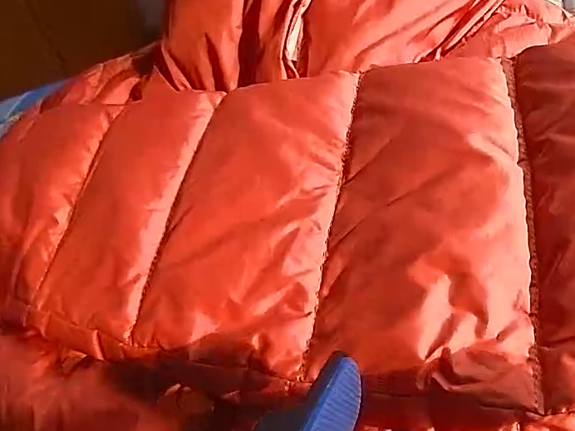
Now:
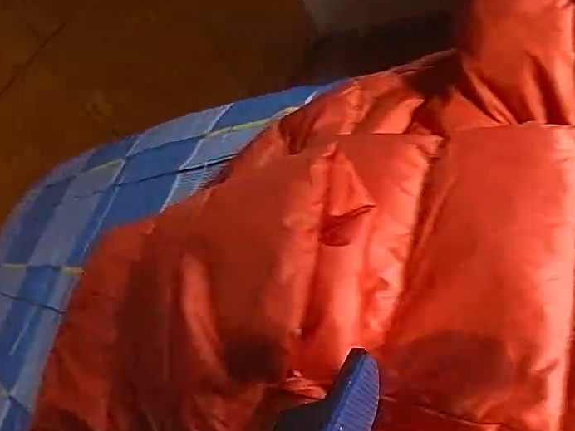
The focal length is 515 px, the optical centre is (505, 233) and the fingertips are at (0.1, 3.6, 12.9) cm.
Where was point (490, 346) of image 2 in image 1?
[98, 264]
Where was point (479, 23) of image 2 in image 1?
[175, 8]
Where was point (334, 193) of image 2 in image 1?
[23, 147]
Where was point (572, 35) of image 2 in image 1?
[241, 12]
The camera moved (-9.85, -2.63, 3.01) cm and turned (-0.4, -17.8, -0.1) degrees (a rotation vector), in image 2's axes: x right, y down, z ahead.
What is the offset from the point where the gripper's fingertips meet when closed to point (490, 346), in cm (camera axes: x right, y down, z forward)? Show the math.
In image 1: (98, 264)
Lens distortion: too large to triangulate
Estimated depth ≈ 16.5 cm
Right of the camera = (x - centre x) · depth / focal length = (490 - 505) · 16.5 / 515 = -0.5 cm
Down from the camera = (y - centre y) · depth / focal length = (346 - 233) · 16.5 / 515 = 3.6 cm
From the fingertips = (right, down, depth) - fingertips = (-0.5, 3.6, 16.5) - (0.1, 3.6, 12.9) = (-0.6, 0.0, 3.6) cm
If I closed now, would that point be between the fingertips? no
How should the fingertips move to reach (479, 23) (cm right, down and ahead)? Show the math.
In image 1: (175, 8)
Lens distortion: too large to triangulate
Estimated depth ≈ 25.0 cm
Right of the camera ≈ -1.4 cm
Down from the camera ≈ -10.9 cm
From the fingertips = (right, down, depth) - fingertips = (-1.4, -10.9, 25.0) - (0.1, 3.6, 12.9) = (-1.5, -14.5, 12.1) cm
If I closed now, would that point be between the fingertips? no
